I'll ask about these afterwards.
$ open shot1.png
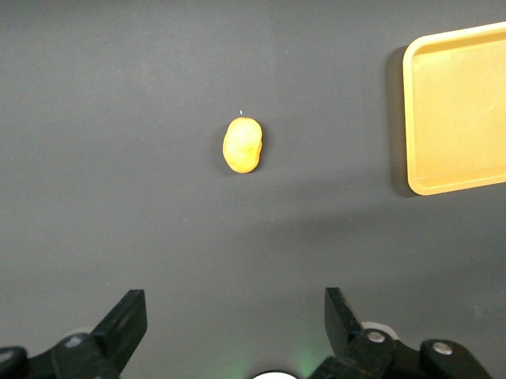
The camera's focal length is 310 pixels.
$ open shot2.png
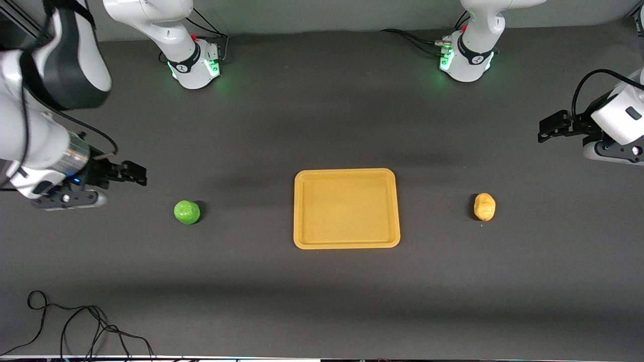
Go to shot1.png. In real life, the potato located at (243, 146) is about 8.9 centimeters long.
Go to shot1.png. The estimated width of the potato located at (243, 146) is 6.4 centimeters.
